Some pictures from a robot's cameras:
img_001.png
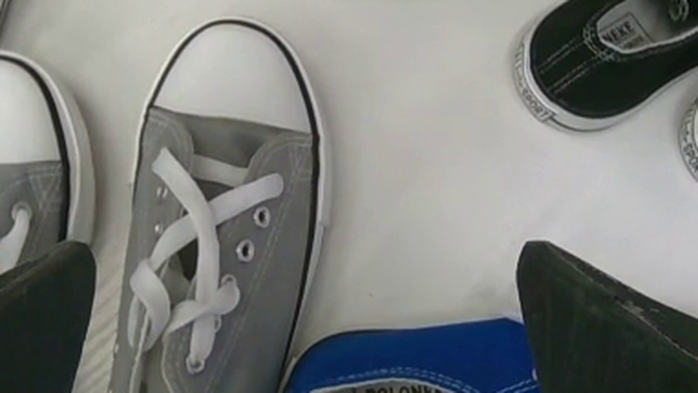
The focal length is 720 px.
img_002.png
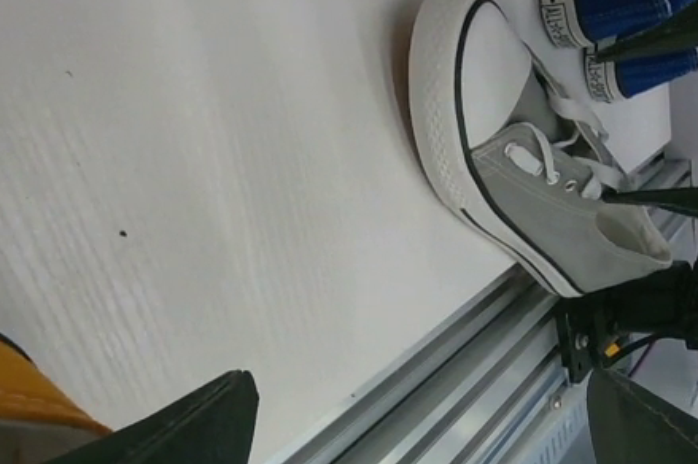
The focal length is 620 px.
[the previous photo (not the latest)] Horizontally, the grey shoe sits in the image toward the left.
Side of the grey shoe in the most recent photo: right.
